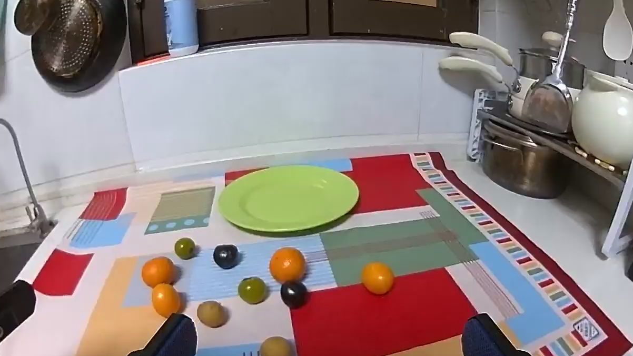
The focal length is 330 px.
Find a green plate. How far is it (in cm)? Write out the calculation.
Location: (282, 197)
Endpoints: (218, 201), (358, 196)
Size in pixels = √((358 − 218)² + (201 − 196)²) = 140 px
Physical size ≈ 21.7 cm
Depth = focal length × physical size / size in pixels = 330 × 21.7 / 140 = 51.1 cm
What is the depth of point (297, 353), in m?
0.270
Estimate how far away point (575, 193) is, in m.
0.541
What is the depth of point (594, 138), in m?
0.342
